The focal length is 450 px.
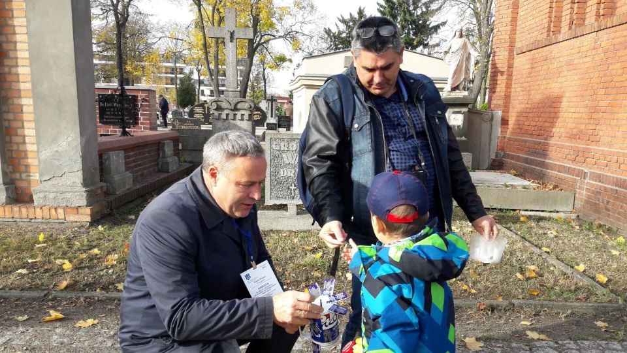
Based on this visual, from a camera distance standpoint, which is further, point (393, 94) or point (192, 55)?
point (192, 55)

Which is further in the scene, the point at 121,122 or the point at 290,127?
the point at 290,127

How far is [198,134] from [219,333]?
10.5 metres

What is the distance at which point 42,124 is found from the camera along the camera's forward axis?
5207mm

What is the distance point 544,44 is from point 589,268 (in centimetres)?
522

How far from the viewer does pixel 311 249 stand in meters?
4.89

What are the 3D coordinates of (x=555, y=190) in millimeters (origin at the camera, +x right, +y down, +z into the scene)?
(3835, 217, 7113)

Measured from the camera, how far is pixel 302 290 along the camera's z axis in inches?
155

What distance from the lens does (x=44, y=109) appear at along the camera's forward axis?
518 cm

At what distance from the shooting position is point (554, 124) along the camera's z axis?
7711 mm

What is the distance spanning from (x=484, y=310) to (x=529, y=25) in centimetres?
746

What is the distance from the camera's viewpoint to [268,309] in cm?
172

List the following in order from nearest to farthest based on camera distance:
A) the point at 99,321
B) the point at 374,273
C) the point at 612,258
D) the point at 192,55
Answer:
the point at 374,273 → the point at 99,321 → the point at 612,258 → the point at 192,55

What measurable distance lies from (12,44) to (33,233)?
220 cm

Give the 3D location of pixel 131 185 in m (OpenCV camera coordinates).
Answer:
(-2.70, 0.14, 6.66)

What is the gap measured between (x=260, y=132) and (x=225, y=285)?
65.0 ft

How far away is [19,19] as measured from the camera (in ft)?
16.9

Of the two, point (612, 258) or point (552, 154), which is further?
point (552, 154)

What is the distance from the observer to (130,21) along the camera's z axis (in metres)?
30.6

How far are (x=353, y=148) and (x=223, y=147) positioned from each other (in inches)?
28.5

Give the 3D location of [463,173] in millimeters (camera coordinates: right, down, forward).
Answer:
(837, -15, 2508)

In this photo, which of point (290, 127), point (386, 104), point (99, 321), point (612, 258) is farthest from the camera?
point (290, 127)

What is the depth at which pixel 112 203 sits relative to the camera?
594 centimetres
